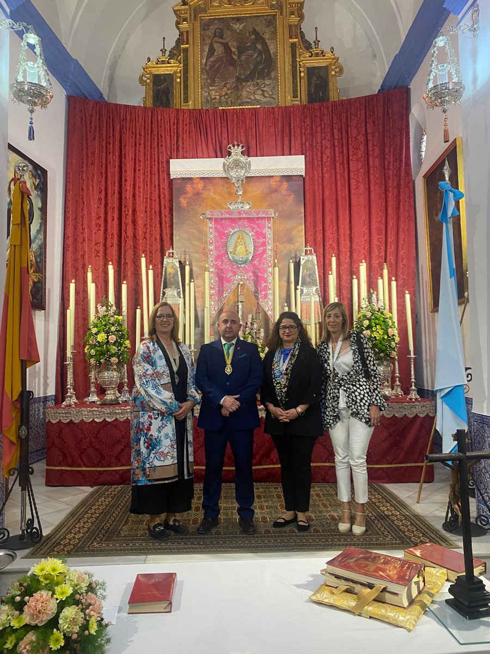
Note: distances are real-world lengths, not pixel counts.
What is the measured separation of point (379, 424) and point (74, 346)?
412cm

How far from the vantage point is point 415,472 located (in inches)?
189

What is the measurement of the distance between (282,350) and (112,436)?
219cm

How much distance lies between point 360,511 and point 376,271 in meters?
3.91

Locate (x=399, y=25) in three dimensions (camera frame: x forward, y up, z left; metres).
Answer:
(6.68, 4.16, -2.13)

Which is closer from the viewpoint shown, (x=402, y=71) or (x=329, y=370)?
(x=329, y=370)

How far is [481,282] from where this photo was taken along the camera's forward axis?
3725mm

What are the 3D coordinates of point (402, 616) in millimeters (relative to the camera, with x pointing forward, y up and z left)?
(1269, -759, -412)

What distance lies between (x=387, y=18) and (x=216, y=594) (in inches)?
312

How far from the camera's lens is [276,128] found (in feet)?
23.1

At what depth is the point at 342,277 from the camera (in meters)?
6.78

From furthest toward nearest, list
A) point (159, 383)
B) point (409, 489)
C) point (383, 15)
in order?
point (383, 15), point (409, 489), point (159, 383)

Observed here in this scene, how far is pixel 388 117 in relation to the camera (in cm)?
677

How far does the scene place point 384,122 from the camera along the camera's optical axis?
22.2ft

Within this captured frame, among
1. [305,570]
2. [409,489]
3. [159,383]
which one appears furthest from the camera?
[409,489]

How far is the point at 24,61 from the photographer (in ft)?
13.7

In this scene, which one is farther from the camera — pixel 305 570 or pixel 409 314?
pixel 409 314

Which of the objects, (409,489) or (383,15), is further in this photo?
(383,15)

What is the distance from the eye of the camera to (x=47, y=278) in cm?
621

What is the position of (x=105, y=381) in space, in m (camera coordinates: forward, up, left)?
(5.14, -0.58, 1.48)

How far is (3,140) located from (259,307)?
12.9 feet

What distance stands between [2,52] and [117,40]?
4.79m

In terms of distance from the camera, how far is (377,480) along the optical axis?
15.9ft
